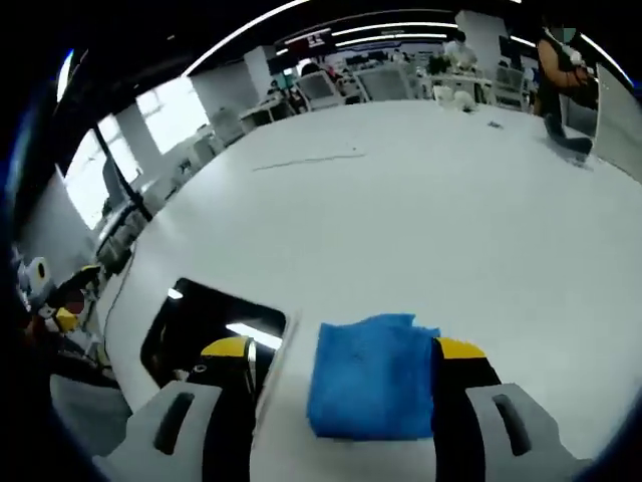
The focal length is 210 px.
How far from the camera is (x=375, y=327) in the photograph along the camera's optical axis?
149mm

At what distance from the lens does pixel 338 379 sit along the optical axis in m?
0.129

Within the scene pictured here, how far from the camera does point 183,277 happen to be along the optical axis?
0.268 metres

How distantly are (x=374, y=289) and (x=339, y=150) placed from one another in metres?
0.351

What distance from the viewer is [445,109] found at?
54.8 centimetres

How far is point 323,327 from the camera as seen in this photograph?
0.544ft

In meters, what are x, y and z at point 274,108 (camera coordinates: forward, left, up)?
(3.241, 1.114, 2.546)

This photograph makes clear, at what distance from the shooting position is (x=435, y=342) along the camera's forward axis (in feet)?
0.297

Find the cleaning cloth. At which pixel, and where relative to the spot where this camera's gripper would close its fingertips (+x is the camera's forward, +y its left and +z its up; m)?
[371,379], offset (-0.006, -0.014, -0.036)

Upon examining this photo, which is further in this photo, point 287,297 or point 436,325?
point 287,297

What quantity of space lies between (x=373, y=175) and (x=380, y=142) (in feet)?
0.499

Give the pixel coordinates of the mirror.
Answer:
(205, 326)

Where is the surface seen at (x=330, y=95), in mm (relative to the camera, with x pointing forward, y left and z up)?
(1698, 35, 1463)

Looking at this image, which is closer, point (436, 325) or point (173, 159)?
point (436, 325)

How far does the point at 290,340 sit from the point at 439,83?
9.360 ft

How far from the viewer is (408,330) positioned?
140 millimetres

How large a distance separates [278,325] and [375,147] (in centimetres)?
38.5

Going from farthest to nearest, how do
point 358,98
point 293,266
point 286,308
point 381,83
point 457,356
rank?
point 358,98 > point 381,83 > point 293,266 > point 286,308 > point 457,356

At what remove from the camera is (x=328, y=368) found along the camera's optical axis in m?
0.137
